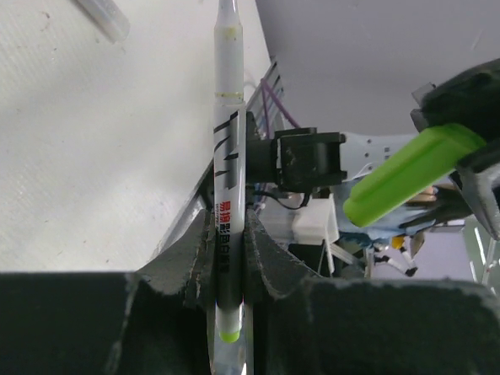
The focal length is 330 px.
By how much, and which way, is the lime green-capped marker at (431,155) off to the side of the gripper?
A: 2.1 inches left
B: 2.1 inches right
B
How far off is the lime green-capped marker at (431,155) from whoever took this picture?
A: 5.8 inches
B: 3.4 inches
B
